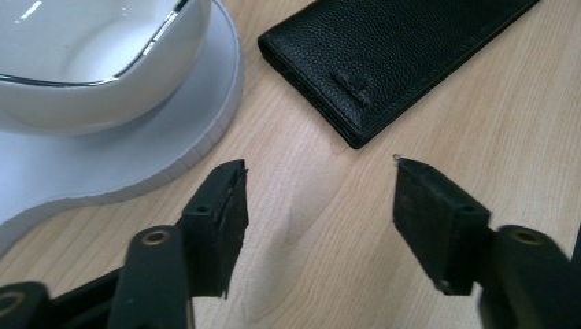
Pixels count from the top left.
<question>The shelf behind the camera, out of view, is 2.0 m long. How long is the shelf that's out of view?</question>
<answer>2.0 m</answer>
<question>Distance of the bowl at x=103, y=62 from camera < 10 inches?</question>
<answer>Yes</answer>
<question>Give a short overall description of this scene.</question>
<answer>A black wallet lies on a light tabletop, with a white bowl resting on a pale grey base at the upper left. Two dark gripper fingers reach in from the bottom corners, open and holding nothing.</answer>
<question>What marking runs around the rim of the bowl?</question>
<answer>A thin dark line</answer>
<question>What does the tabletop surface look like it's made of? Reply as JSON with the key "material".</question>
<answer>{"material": "wood"}</answer>
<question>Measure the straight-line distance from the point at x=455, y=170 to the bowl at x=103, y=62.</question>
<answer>approx 8.6 inches</answer>
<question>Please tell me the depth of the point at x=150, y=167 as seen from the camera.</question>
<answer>Around 6.3 inches.</answer>
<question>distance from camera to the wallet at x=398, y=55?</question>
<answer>Roughly 7.0 inches from the viewpoint.</answer>
